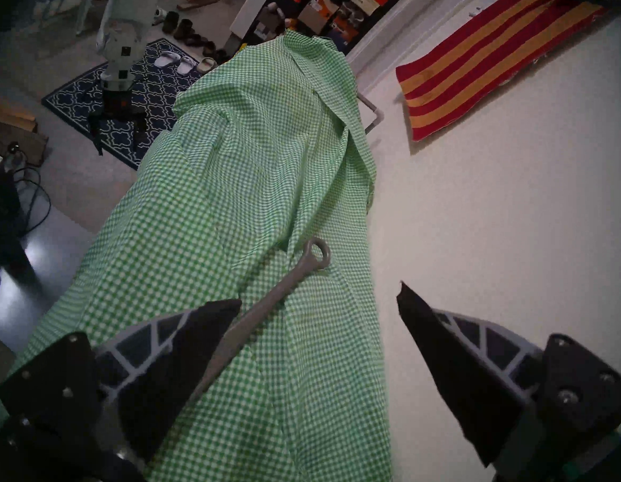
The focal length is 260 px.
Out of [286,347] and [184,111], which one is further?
[184,111]

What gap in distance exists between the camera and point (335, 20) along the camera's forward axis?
5.409 ft

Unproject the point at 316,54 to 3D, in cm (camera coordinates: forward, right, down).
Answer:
(51.0, 1.1, -39.7)

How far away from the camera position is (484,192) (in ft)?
1.082

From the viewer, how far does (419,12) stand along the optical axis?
1268 millimetres

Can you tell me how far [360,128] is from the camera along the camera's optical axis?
51.6cm

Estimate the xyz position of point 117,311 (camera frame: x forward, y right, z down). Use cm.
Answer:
(17.7, -14.3, 5.2)

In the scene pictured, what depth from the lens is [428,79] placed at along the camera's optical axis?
592mm

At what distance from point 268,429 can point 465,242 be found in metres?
0.307

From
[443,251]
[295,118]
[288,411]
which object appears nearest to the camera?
[288,411]

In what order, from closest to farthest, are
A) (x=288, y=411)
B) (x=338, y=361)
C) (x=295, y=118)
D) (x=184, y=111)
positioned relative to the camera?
(x=288, y=411)
(x=338, y=361)
(x=184, y=111)
(x=295, y=118)

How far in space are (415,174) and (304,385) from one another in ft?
1.332

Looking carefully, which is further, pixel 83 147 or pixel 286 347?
pixel 83 147

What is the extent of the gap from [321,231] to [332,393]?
23.5 cm

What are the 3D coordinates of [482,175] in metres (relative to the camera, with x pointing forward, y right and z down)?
(0.346, 0.249, -0.095)

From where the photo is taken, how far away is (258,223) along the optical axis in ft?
1.036

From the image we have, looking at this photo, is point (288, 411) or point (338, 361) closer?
point (288, 411)

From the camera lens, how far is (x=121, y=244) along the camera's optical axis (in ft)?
0.657

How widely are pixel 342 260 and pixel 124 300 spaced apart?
30.7 centimetres

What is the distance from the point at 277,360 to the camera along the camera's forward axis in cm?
25.6

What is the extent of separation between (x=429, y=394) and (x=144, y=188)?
0.365 m

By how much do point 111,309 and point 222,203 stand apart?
0.151m

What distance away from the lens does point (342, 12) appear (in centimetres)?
159.3
